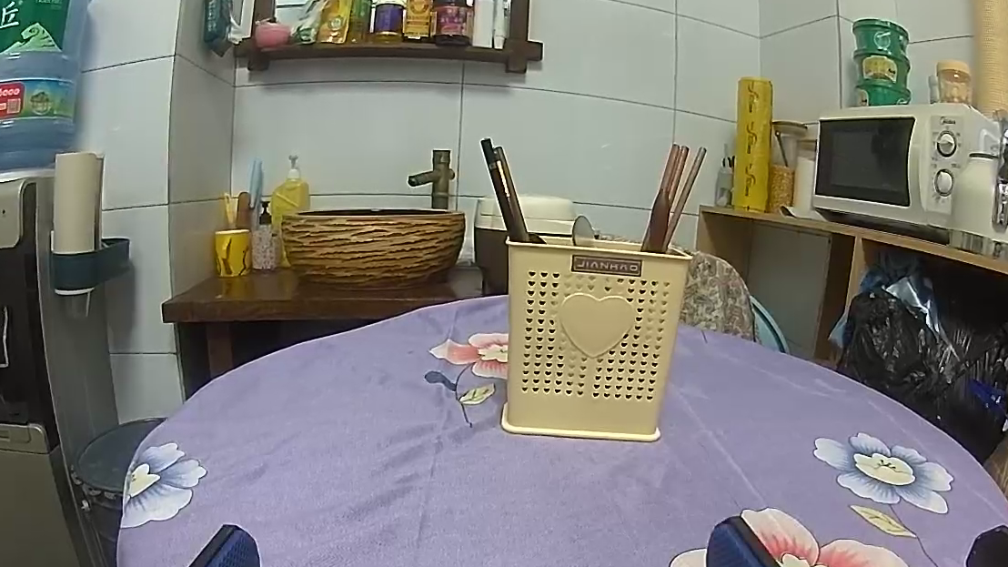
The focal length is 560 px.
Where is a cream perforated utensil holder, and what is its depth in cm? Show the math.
Pixel: (595, 317)
Edge pixels: (509, 333), (673, 343)
Apparent span = sqrt((673 - 509)^2 + (343 - 333)^2) = 164 px
Real span ≈ 13.0 cm
Depth = focal length * real span / apparent span = 560 * 13.0 / 164 = 44.4 cm
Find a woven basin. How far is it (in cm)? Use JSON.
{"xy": [347, 247], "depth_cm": 97.3}
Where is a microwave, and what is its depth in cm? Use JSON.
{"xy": [888, 165], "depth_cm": 85.1}
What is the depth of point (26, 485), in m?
0.738
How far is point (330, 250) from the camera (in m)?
0.980
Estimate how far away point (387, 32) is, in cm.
115.0
